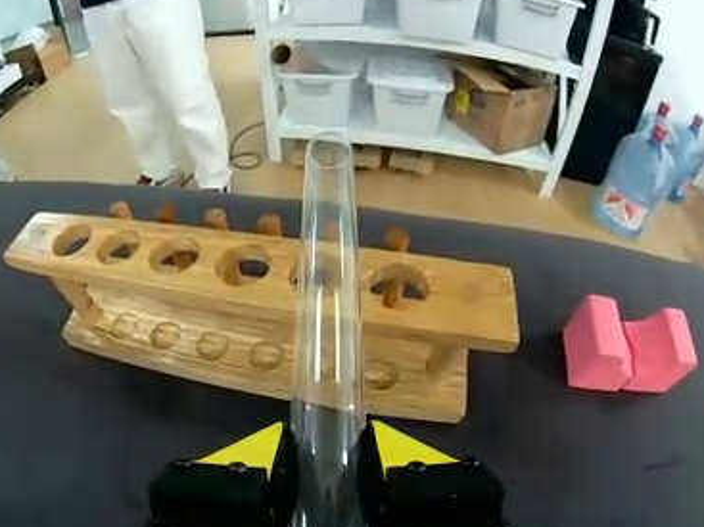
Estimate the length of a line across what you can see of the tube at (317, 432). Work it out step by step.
Real size ~ 1.9 cm
Opposite edges: (292, 432), (361, 432)
Size in pixels = 361 - 292 = 69 px
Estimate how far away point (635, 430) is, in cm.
18.5
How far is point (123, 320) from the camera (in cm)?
21.5
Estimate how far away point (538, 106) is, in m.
1.277
